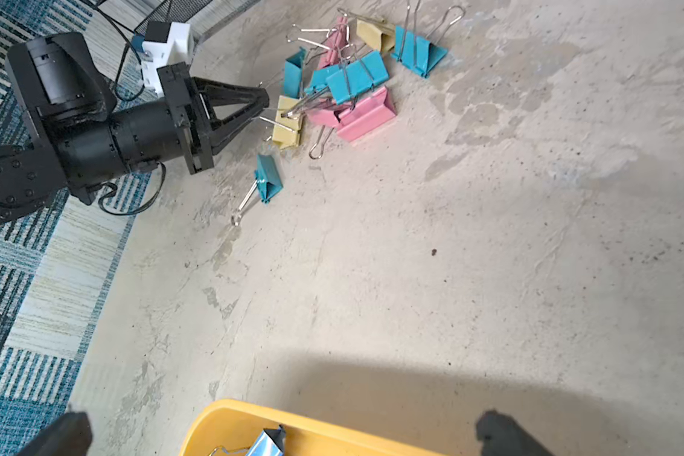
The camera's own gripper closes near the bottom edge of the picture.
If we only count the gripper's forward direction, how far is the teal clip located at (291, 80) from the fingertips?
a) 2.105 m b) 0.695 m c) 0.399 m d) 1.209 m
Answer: c
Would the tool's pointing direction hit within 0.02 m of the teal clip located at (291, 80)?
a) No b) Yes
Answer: b
